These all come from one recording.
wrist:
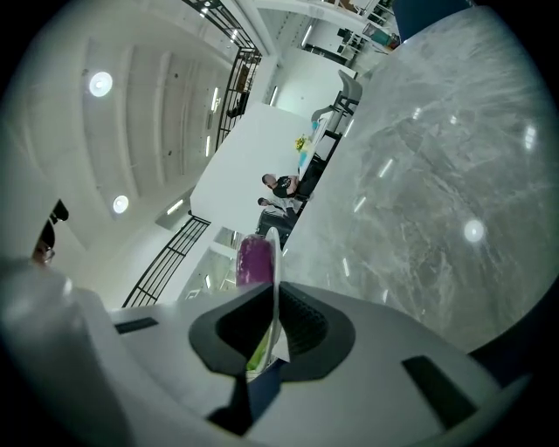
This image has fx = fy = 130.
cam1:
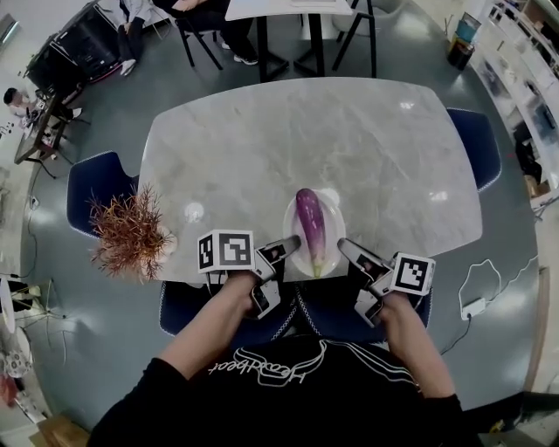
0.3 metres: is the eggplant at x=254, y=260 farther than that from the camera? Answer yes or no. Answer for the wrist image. no
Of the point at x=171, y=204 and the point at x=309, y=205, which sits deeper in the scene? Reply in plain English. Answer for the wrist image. The point at x=171, y=204.
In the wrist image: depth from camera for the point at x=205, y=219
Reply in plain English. It's about 4.71 metres away.
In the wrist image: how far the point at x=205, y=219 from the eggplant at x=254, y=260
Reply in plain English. 5.36 metres
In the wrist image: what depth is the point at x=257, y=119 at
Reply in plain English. Somewhere near 2.50 metres.
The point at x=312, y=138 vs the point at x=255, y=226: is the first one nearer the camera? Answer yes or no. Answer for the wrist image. yes
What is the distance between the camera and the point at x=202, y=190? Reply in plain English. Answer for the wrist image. About 3.86 metres.
